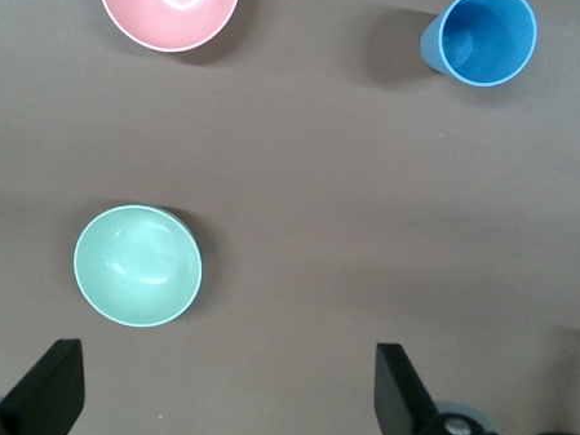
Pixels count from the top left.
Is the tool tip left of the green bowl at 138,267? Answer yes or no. No
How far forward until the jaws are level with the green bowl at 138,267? 15.9 in
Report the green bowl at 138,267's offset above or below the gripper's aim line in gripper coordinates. Down: 3.8 in
